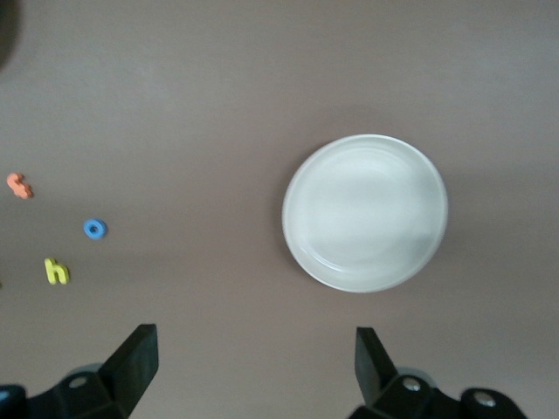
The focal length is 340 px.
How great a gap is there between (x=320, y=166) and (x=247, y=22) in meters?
0.184

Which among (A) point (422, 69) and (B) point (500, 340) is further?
(B) point (500, 340)

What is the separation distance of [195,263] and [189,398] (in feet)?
0.725

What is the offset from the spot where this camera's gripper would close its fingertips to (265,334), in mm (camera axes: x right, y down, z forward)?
(-11, 116, 314)

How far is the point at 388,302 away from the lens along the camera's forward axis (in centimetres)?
46.4

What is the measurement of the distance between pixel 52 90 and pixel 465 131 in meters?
0.499

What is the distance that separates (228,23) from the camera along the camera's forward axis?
1.248ft

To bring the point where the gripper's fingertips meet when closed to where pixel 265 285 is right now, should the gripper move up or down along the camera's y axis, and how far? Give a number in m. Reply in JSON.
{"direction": "down", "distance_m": 0.042}

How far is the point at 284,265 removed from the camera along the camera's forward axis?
17.79 inches

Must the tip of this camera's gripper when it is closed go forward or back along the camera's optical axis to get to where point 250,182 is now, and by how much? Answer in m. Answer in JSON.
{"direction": "forward", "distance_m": 0.261}

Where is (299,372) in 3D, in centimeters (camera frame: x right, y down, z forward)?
(2.6, 23.7, 49.2)

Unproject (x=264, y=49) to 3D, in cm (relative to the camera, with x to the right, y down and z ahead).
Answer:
(-2.0, -18.6, 38.7)

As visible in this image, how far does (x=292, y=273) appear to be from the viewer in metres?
0.454

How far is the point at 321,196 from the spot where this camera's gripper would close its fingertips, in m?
0.277

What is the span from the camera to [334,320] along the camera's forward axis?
1.547ft

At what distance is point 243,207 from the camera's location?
432 mm

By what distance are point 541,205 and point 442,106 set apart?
18.7cm

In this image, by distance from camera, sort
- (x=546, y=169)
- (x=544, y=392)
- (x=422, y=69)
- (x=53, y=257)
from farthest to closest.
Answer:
(x=544, y=392), (x=53, y=257), (x=546, y=169), (x=422, y=69)

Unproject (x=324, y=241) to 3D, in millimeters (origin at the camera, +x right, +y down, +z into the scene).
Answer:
(55, 39, 436)

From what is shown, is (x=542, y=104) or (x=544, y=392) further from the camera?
(x=544, y=392)

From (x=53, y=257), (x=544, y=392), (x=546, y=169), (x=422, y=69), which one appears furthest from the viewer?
(x=544, y=392)

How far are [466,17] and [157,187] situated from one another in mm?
415

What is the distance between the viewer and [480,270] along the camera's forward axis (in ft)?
1.486

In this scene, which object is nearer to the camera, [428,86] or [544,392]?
[428,86]

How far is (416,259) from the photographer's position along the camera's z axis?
1.423ft

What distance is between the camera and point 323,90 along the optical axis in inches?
15.66

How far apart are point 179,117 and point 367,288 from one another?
1.048 feet
